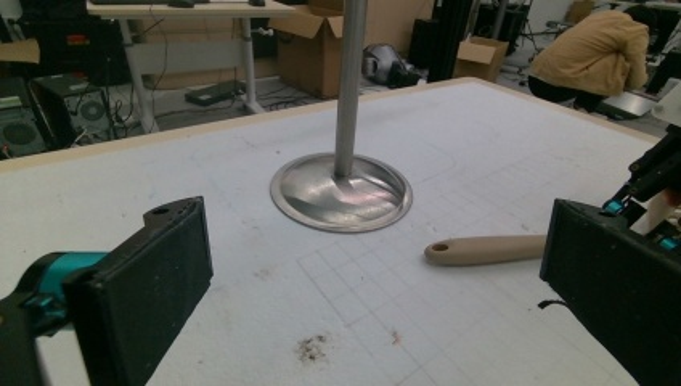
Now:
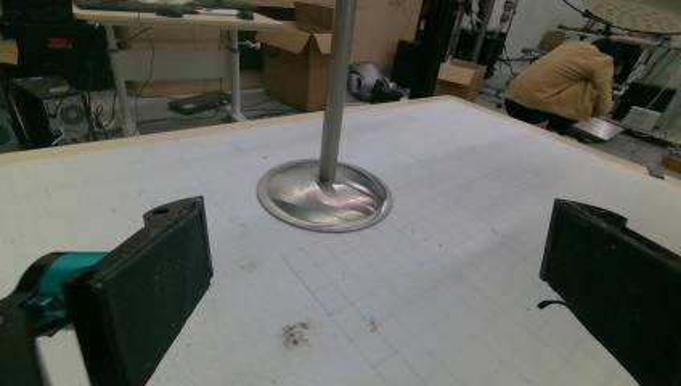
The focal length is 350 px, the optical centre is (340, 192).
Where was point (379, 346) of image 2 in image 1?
[402, 361]
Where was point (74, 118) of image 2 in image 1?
[94, 114]
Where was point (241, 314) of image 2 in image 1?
[255, 326]
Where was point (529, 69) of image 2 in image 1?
[554, 44]
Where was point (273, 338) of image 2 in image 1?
[289, 353]
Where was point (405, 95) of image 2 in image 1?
[423, 77]
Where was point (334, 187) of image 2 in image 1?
[351, 183]
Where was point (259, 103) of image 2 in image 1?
[274, 91]
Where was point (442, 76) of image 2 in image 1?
[461, 55]
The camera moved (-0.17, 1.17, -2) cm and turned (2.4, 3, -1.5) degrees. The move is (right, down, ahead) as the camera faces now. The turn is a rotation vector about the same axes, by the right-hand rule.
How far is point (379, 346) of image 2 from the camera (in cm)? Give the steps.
Match in image 1: (402, 361)
Lens distortion: small
Without the rotation = (402, 361) rotated by (-2.4, -3, 1.5) degrees = (380, 379)
Shift in y = 379 − 346 = 33 px
Pixels from centre = 379 − 192 = 187 px
Depth = (focal length × move down − pixels from centre × move ahead) ÷ shift = (350 × 1.17 − 187 × (-2)) ÷ 33 = (409.5 − (-374)) ÷ 33 = 783.5 ÷ 33 = 23.7 cm
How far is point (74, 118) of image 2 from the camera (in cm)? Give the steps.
Match in image 1: (94, 114)
Lens distortion: small
Without the rotation = (94, 114) rotated by (-2.4, -3, 1.5) degrees = (70, 120)
Shift in x = 70 − 74 = -4 px, too small to triangulate
Estimated depth ≈ 139.6 cm
